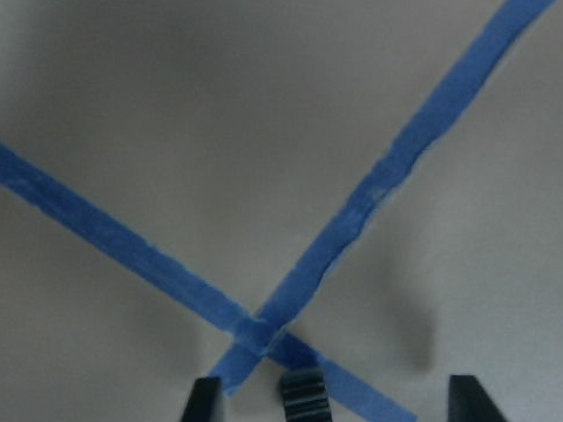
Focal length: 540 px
dist the spot at pixel <195, 172> to the spot at pixel <352, 134>, in centimeters? Just the number.
4.3
For this image, determine the depth of the spot at pixel <555, 360>. Measure in centimeters. Just the number.
16.0
What distance is the spot at pixel <195, 172> from the camera at, in centimeters? Just the number.
14.7
Looking at this photo, what's the depth of the spot at pixel <260, 271>, in centimeters? Just the number.
15.4
Need depth of the spot at pixel <352, 134> from the camera. Measure in centimeters. Just the number.
14.4
Taking depth into account, what's the distance between the spot at pixel <264, 286> and the spot at pixel <549, 246>, in centimeters? Just the number.
8.1
Determine the distance from the spot at pixel <555, 360> to the spot at pixel <75, 149>. Measure in centimeters. Just the number.
15.0
depth from camera for the spot at pixel <264, 286>
Measure in centimeters. Just the number.
15.5
